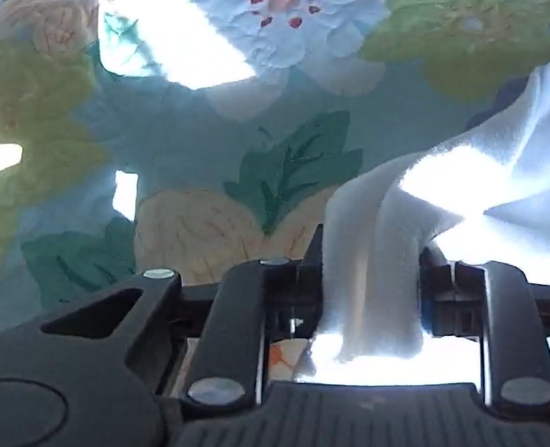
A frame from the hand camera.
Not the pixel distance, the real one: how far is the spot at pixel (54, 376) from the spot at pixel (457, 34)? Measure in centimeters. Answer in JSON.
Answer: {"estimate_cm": 27.8}
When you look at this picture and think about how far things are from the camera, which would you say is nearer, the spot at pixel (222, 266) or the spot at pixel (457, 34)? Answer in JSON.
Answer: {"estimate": "spot at pixel (222, 266)"}
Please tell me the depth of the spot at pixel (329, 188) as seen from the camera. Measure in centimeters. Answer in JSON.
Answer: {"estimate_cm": 23.9}
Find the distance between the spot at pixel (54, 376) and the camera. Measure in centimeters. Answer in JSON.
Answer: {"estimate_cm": 6.9}
